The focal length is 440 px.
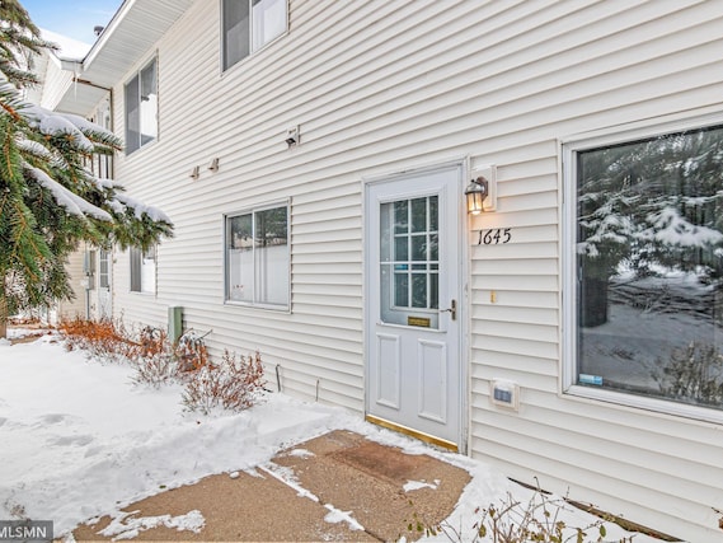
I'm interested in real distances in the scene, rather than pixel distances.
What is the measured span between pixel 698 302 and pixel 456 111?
206 centimetres

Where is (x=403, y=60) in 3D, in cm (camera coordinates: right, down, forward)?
(36, -182, 380)

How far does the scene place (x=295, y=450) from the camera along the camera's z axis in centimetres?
357

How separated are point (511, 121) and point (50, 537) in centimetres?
372

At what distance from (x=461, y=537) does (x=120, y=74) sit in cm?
1075

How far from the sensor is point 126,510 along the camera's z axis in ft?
8.84

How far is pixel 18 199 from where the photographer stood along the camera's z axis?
1.95m

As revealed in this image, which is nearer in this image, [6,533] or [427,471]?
[6,533]

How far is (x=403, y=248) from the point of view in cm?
388

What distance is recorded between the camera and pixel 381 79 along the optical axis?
4.00 meters

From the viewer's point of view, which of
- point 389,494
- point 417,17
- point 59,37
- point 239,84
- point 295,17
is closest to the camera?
point 389,494

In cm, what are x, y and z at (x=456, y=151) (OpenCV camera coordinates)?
(74, -92, 338)

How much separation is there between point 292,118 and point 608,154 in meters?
3.48

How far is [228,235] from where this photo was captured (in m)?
6.33

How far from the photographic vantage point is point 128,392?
498cm

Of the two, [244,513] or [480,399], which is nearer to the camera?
[244,513]

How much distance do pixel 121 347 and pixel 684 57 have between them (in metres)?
7.25

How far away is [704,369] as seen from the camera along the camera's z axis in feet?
7.56

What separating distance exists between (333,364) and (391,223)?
161 cm

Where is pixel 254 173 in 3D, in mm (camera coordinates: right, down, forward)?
(-1357, -1250, 5693)

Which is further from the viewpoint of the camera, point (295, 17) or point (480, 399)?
point (295, 17)

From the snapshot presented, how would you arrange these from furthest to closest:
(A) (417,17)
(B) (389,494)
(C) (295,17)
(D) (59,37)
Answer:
(D) (59,37), (C) (295,17), (A) (417,17), (B) (389,494)

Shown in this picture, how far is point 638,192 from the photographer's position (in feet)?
8.35
